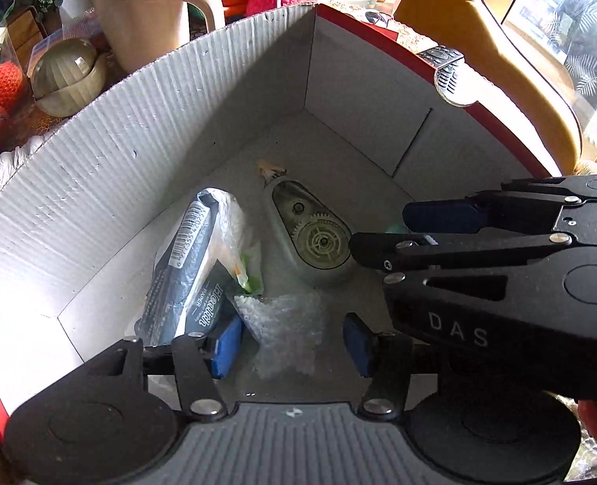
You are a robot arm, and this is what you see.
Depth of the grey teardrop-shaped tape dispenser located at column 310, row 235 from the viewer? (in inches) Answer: roughly 7.4 inches
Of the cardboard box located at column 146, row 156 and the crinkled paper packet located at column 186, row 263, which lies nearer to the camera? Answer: the crinkled paper packet
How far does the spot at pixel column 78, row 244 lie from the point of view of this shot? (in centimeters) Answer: roughly 14.9 centimeters
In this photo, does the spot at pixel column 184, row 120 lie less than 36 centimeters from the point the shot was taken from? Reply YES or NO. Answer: YES
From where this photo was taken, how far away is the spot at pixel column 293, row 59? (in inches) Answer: roughly 7.2 inches
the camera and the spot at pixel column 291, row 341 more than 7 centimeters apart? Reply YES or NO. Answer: YES
